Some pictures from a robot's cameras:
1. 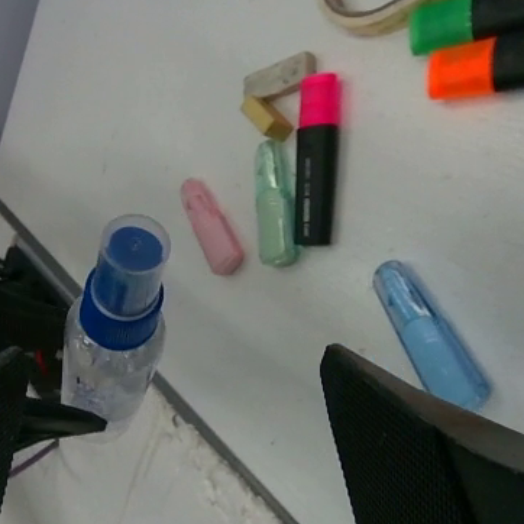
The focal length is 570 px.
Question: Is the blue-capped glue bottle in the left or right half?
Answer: Left

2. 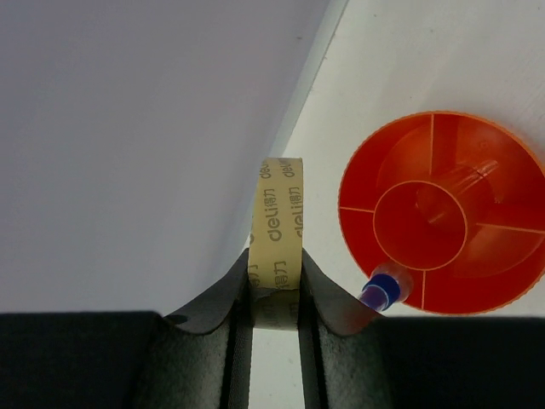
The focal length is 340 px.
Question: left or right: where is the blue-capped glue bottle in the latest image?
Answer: Right

